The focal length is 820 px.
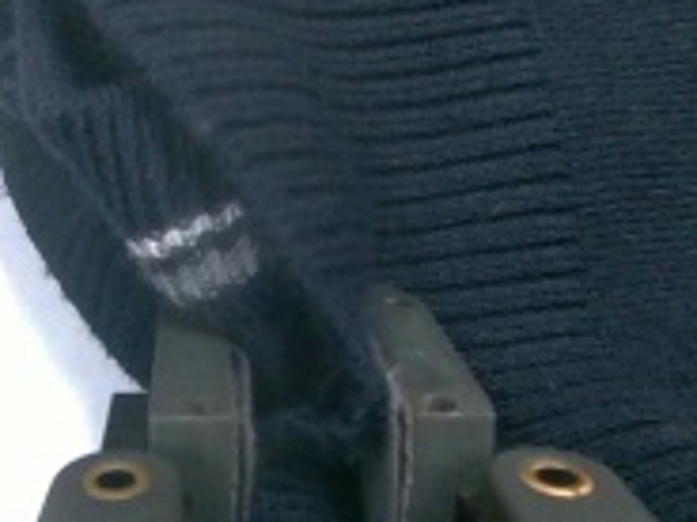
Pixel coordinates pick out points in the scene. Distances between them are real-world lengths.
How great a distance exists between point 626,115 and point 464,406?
0.087 m

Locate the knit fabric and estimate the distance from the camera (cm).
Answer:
(642, 130), 15.0 cm

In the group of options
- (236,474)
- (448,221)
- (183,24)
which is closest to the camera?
(236,474)

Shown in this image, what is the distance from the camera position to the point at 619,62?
15.3cm

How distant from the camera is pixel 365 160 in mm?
114

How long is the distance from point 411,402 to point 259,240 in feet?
0.086

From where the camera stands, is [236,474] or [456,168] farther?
[456,168]

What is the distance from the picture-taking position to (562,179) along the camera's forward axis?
0.436 ft

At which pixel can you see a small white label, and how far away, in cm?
(187, 251), 9.5 cm

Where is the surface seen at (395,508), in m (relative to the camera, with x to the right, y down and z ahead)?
(0.004, 0.024, 0.080)

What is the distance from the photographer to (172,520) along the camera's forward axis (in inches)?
2.54

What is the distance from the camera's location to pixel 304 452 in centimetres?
9.0

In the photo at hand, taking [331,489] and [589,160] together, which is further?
[589,160]

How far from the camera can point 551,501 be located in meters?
0.071

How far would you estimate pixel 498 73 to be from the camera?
0.435 feet

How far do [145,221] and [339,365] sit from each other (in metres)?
0.028

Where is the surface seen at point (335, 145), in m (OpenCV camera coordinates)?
(-0.002, -0.015, 0.107)

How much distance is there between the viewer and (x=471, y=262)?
120 mm

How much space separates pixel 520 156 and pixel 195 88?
2.21 inches
